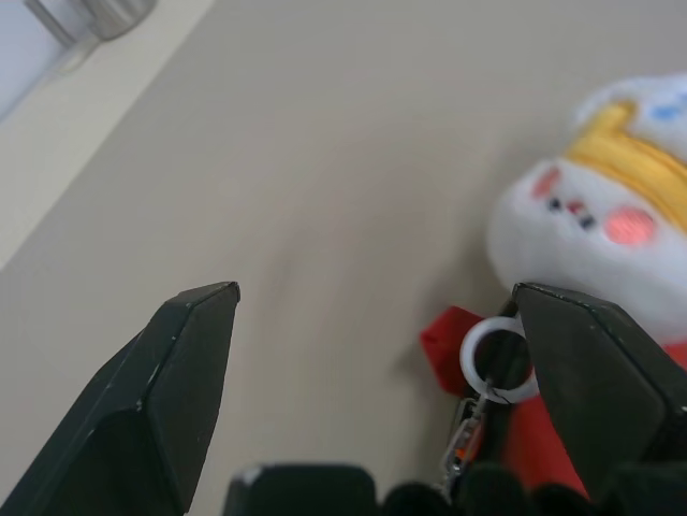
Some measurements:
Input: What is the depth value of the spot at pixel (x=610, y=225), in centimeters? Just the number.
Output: 9.6
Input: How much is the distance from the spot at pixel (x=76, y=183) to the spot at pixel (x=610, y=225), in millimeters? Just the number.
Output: 355
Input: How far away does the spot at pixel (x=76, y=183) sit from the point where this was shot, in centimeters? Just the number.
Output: 32.2
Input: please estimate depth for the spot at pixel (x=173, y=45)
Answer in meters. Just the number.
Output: 0.373
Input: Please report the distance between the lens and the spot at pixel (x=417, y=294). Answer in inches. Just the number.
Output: 5.9
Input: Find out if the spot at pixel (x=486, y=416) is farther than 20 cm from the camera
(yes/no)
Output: no
